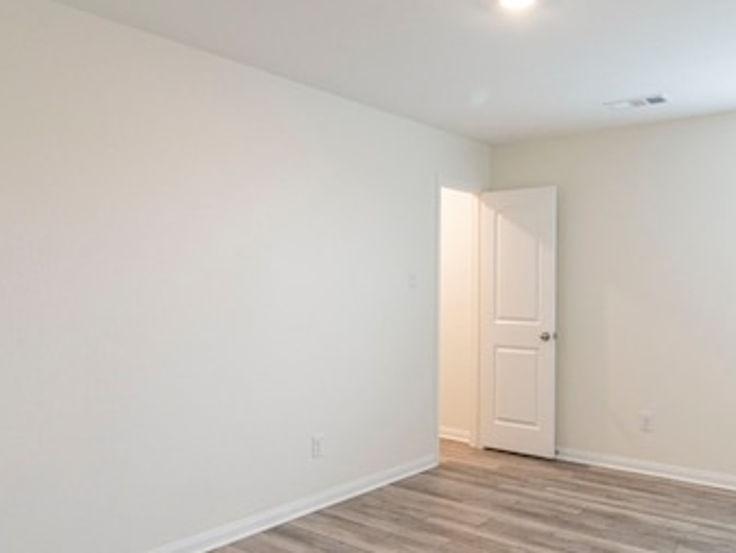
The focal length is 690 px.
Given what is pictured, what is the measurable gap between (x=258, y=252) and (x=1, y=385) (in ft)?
4.79

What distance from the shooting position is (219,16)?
119 inches

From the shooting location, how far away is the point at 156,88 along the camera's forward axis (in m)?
3.24

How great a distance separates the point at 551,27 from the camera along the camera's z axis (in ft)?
10.2

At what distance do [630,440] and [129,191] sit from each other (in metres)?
3.77

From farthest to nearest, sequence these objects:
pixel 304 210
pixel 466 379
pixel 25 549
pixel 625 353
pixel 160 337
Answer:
pixel 466 379
pixel 625 353
pixel 304 210
pixel 160 337
pixel 25 549

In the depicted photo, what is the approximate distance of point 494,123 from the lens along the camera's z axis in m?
4.87

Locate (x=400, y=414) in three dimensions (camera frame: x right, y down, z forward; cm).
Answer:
(23, 96, 470)

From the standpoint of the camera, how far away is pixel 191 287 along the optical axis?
133 inches

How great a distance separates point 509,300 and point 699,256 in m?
1.40

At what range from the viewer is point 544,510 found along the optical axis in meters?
3.98

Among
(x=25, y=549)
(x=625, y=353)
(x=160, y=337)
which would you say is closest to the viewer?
(x=25, y=549)

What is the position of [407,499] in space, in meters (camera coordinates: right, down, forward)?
(0.25, 1.40, 4.22)

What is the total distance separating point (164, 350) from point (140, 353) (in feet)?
0.43

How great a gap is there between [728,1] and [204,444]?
3045 mm

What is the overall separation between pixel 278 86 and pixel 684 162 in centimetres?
278

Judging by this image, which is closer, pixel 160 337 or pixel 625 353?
pixel 160 337

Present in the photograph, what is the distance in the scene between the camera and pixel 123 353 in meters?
3.08

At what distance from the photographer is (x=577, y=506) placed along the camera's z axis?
406 cm

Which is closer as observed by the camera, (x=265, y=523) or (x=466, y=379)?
(x=265, y=523)

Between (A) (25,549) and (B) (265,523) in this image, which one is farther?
(B) (265,523)

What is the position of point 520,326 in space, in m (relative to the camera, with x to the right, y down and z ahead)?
(1.19, 0.40, 5.33)

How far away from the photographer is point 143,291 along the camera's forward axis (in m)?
3.17
